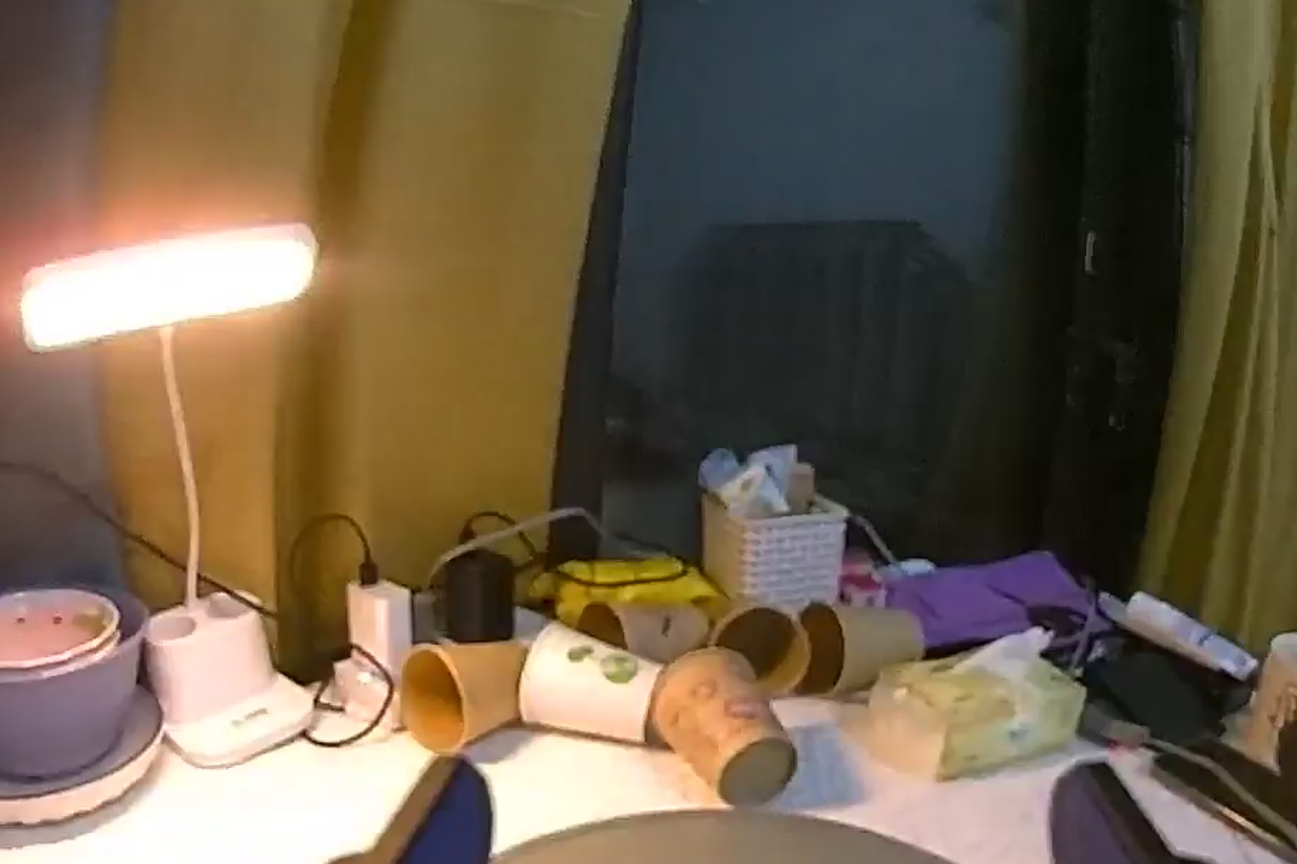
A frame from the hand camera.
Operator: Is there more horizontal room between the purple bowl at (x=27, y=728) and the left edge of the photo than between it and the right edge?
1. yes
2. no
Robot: 2
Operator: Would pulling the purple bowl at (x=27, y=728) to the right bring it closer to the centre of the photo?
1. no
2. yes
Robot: 2
